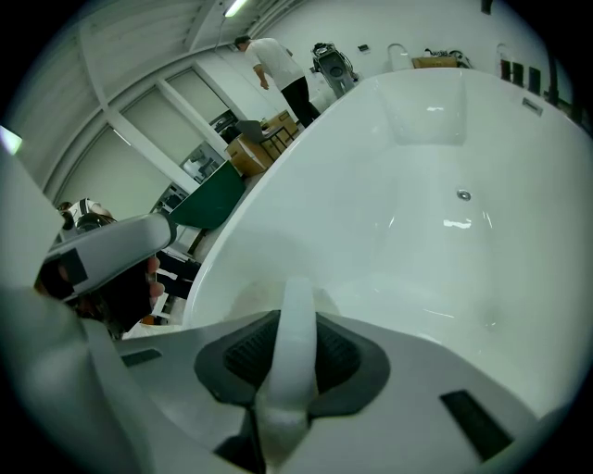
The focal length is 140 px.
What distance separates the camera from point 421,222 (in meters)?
0.43

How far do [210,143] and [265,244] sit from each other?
9.462ft

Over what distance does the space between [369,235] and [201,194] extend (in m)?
1.81

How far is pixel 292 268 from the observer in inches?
9.56

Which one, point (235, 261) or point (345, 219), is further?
point (345, 219)

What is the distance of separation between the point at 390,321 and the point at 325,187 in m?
0.42

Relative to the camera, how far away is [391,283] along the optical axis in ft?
1.30

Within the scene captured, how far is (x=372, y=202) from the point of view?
1.436ft

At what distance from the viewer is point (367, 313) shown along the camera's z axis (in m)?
0.36

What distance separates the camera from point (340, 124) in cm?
29.4

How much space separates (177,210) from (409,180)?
83.54 inches

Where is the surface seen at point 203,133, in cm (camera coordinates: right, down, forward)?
(-160.9, -187.5, 177.7)

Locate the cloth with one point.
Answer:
[291, 344]

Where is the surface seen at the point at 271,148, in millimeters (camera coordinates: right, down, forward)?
(-398, -1494, 1957)

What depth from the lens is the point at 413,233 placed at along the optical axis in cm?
43.1

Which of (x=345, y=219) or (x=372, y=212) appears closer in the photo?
(x=345, y=219)

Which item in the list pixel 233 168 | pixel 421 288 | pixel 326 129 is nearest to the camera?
pixel 326 129

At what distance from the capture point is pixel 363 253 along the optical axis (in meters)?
0.42
